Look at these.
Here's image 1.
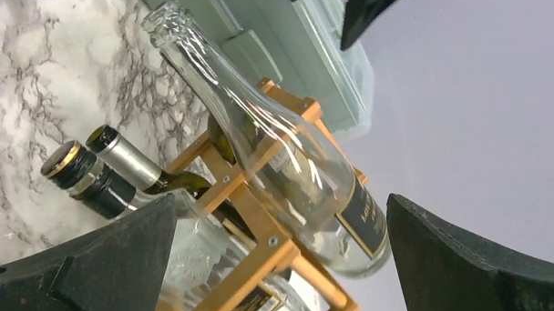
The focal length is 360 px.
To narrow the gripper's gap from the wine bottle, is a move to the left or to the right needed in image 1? Left
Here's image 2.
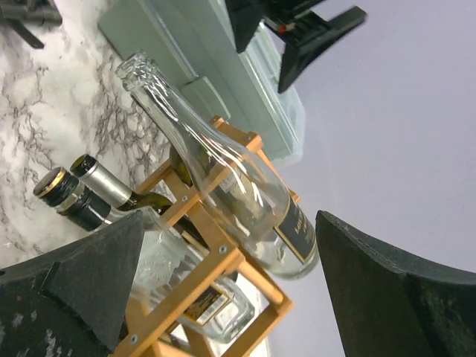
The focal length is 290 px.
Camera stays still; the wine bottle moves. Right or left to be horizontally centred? Right
